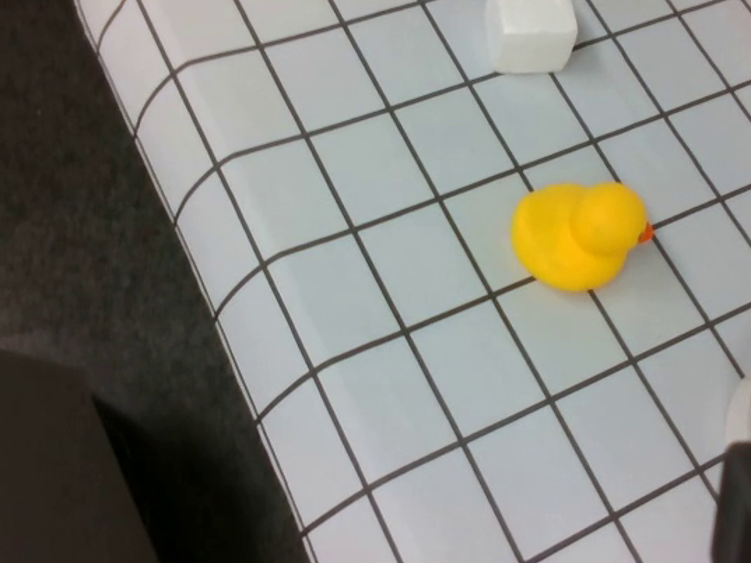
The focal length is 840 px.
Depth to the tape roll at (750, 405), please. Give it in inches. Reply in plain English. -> In this image, the depth of the tape roll at (750, 405) is roughly 12.8 in.
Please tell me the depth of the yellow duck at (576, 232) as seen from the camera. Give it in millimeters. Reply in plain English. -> The distance from the camera to the yellow duck at (576, 232) is 348 mm.
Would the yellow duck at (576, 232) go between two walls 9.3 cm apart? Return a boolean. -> True
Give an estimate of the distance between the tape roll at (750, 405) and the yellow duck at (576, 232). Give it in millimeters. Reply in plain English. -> The estimated distance from the yellow duck at (576, 232) to the tape roll at (750, 405) is 95 mm.
